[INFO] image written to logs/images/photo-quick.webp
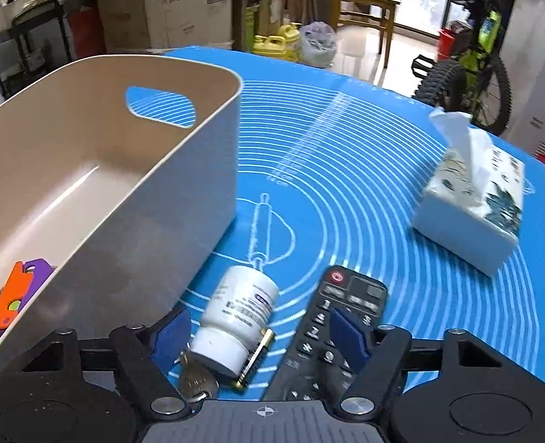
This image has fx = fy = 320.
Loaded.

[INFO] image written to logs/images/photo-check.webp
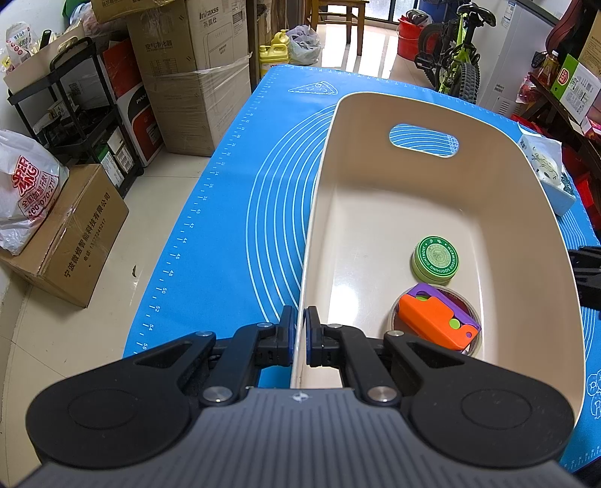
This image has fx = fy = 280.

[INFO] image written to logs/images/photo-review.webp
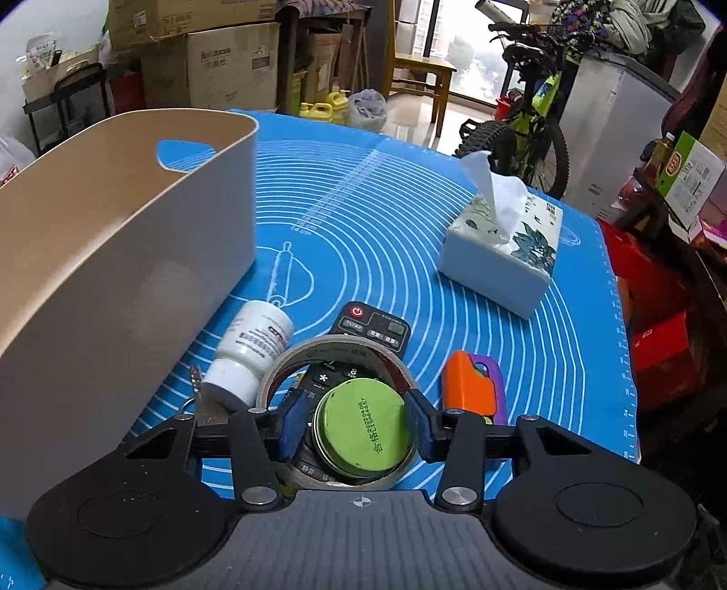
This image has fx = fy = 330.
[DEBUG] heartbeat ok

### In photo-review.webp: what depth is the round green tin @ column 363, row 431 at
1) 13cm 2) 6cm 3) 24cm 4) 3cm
1) 13cm

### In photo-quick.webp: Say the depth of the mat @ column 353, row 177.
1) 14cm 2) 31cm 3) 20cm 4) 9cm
2) 31cm

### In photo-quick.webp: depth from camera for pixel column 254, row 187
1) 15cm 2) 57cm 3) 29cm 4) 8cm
3) 29cm

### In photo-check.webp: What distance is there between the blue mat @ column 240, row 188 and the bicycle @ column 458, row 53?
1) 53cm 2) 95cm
2) 95cm

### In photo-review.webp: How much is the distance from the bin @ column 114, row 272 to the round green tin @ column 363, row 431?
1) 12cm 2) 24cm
1) 12cm

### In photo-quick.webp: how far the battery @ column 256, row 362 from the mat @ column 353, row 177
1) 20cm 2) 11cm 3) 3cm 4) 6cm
1) 20cm

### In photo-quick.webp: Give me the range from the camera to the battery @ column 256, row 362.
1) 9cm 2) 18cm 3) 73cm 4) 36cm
2) 18cm

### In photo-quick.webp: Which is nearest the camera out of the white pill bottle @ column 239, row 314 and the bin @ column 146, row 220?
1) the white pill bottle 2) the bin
2) the bin

